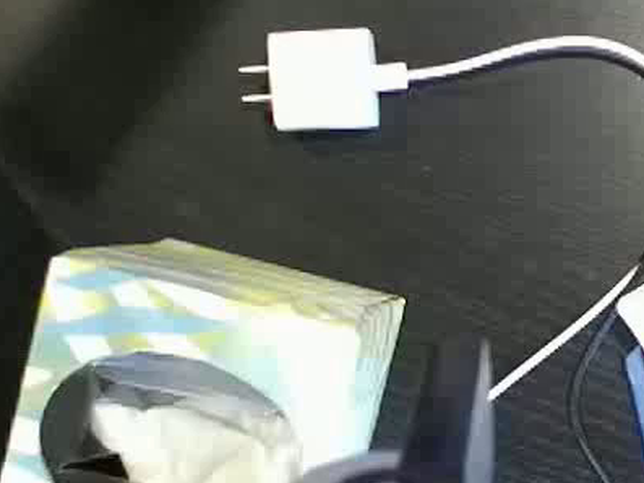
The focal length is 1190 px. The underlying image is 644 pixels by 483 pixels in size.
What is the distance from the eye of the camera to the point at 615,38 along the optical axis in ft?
1.758

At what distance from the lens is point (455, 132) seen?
552mm

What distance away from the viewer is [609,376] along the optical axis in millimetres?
542

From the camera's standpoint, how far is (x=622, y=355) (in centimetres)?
54.0

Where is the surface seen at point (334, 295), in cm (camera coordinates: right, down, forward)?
(0.6, 2.3, 50.5)

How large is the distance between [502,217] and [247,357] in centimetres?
16.6

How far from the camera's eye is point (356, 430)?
0.483m

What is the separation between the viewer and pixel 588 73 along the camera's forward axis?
21.21 inches

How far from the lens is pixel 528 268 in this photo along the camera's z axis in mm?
548

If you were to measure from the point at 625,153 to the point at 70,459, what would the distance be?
26.8cm

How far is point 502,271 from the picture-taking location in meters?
0.550

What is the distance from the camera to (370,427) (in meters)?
0.539

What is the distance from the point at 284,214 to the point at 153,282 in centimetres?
13.7

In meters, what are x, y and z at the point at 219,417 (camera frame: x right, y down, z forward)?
(-0.035, 0.063, 0.441)

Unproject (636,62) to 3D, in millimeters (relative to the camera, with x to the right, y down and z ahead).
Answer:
(143, -83, 531)

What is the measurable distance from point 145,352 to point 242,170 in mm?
150
